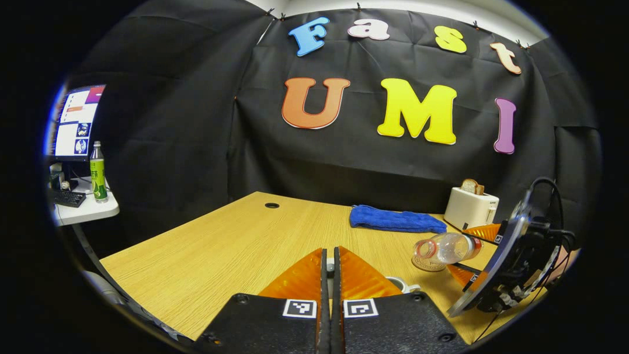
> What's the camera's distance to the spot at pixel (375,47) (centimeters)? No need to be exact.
I'd say 67cm.
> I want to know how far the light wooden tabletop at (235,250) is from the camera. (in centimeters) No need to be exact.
It's 33cm away.
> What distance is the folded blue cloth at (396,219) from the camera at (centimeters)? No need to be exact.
The camera is 56cm from the folded blue cloth at (396,219).
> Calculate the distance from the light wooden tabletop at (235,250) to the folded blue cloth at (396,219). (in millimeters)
487mm
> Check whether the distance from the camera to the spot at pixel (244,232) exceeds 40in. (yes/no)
no
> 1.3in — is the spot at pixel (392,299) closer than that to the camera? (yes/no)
no
